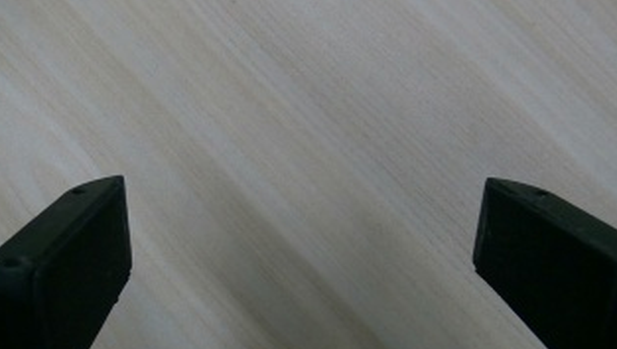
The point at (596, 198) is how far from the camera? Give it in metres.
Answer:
I'd estimate 0.140 m.
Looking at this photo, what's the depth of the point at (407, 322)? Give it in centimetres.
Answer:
That's 13.3 cm.
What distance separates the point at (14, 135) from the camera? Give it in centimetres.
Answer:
About 13.3 cm.
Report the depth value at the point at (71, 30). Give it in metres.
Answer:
0.137 m.
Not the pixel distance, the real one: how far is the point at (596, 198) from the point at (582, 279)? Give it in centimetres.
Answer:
Around 7.9 cm, point to point.
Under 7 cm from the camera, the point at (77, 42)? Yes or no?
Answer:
No.
